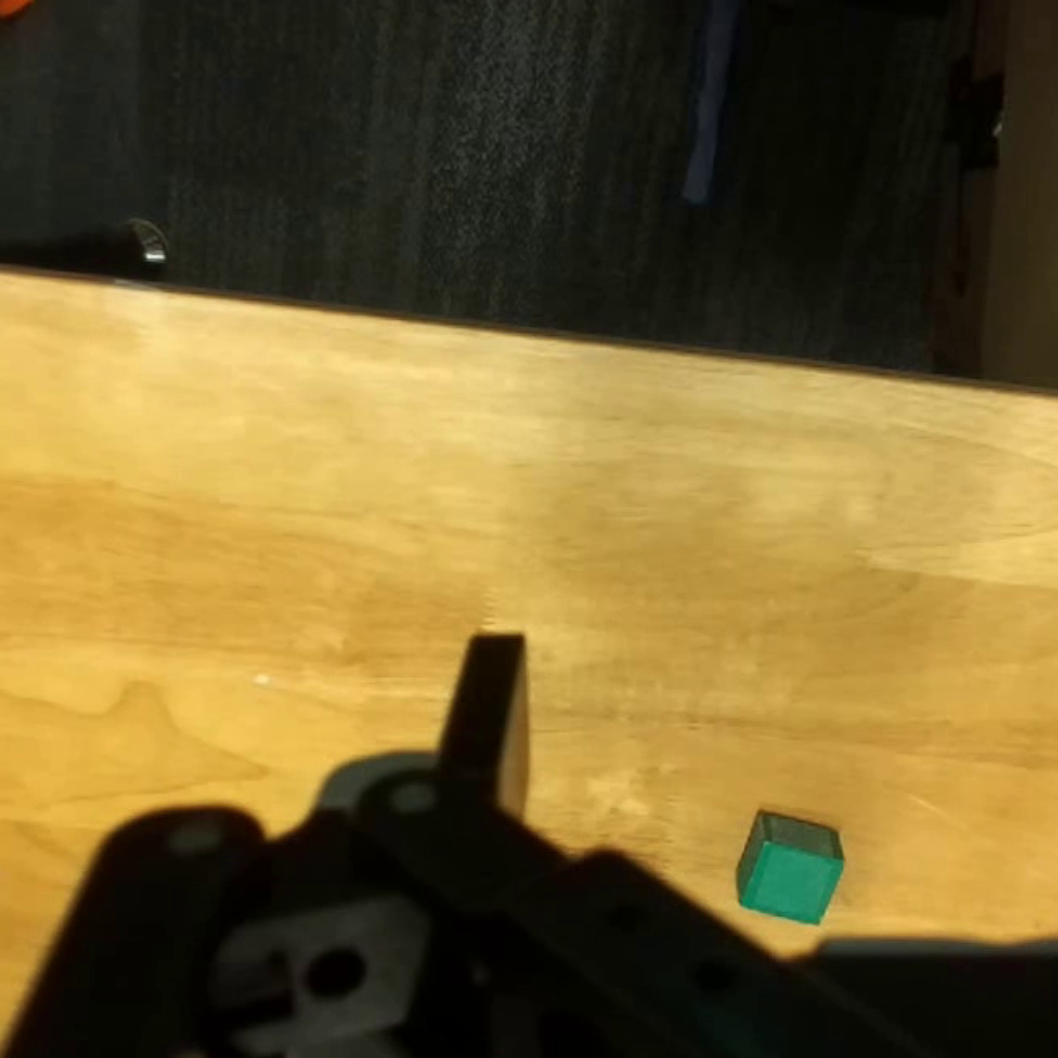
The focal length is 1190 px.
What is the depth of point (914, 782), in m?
0.491
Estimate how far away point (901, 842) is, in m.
0.500
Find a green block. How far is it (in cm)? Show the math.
Position in the image: (790, 863)
Opposite edges: (742, 855), (838, 881)
Size in pixels = √((838 - 742)² + (881 - 855)²) = 99 px
Actual size ≈ 3.9 cm
Distance = focal length × actual size / size in pixels = 1190 × 3.9 / 99 = 46.9 cm
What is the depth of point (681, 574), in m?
0.463
